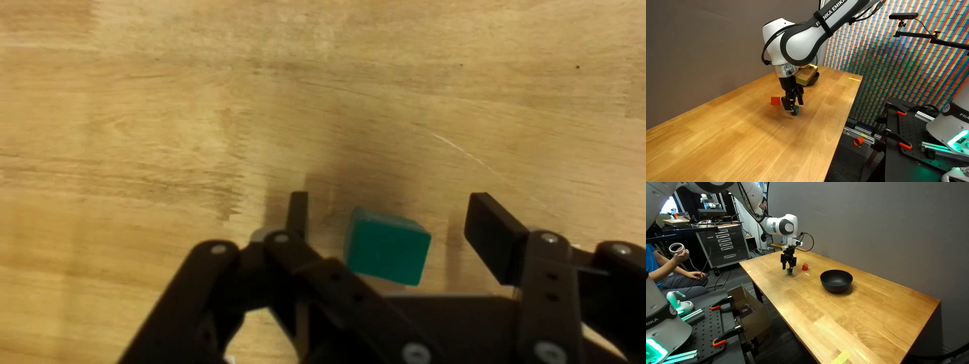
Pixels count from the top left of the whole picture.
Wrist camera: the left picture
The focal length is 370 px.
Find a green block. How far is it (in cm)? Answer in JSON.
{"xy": [389, 247], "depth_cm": 16.1}
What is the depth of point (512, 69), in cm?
18.3
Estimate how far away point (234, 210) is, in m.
0.195
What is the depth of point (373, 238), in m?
0.162
